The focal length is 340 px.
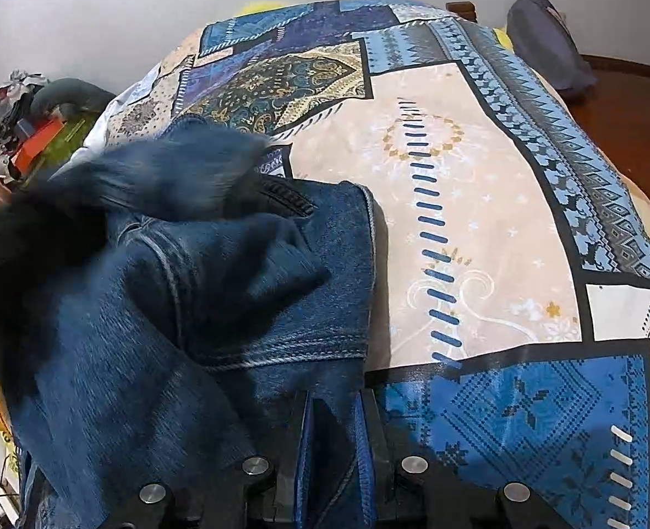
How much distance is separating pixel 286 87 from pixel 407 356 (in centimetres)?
30.0

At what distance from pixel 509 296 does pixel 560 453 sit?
0.237 ft

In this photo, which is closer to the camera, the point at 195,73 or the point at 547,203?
the point at 547,203

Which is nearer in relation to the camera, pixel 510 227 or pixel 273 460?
pixel 273 460

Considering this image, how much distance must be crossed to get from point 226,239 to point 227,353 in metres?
0.05

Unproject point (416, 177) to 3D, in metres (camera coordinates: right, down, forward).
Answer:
(0.053, -0.052, 0.189)

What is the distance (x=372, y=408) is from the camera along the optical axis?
98mm

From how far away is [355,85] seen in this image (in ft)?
1.02

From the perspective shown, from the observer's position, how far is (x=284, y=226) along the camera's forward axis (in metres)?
0.16

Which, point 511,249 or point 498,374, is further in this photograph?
point 511,249

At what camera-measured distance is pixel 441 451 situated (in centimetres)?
11.5

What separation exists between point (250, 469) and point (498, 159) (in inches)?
7.69

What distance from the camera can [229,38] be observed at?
590mm

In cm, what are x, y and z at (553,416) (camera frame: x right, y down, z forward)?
(9.2, 5.7, 10.2)

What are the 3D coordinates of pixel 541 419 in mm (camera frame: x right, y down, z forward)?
(86, 58, 103)

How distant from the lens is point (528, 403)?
108 mm

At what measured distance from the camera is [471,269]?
0.15 m

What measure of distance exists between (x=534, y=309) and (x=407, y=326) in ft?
0.20

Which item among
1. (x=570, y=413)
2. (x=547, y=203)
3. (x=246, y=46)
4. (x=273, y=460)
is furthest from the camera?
(x=246, y=46)

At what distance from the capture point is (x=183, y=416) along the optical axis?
111 mm

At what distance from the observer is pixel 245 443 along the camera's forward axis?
11.2 centimetres

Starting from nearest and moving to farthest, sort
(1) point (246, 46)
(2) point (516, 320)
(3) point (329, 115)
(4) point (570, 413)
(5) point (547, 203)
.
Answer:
(4) point (570, 413) < (2) point (516, 320) < (5) point (547, 203) < (3) point (329, 115) < (1) point (246, 46)

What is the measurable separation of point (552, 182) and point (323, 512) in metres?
0.20
